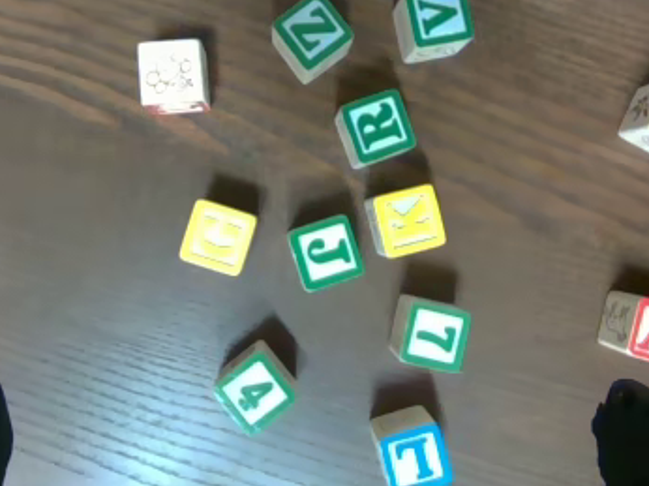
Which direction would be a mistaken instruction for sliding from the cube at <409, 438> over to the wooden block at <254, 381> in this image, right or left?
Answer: right
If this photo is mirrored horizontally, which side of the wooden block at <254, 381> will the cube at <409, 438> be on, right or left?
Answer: left
